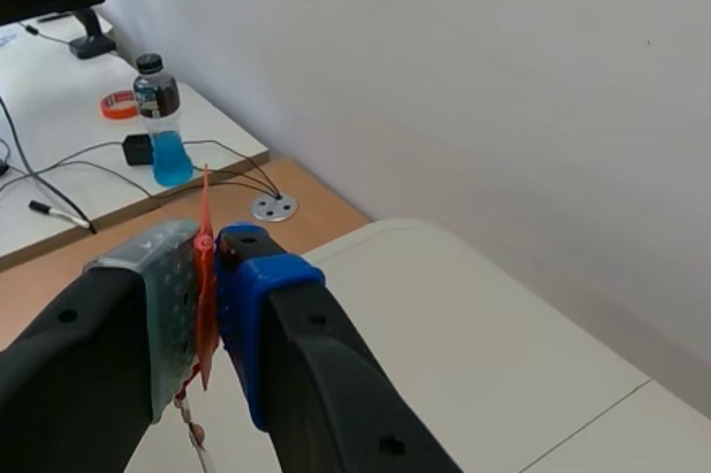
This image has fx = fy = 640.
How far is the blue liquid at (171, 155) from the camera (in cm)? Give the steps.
Real size ≈ 9.5 cm
Edge pixels: (171, 131), (173, 186)
Size in the image = sqrt((173 - 171)^2 + (186 - 131)^2) = 55 px
Distance = focal length * real size / size in the image = 640 * 9.5 / 55 = 110.5 cm
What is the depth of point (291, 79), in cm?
103.7
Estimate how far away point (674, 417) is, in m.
0.436
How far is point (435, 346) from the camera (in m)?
0.508
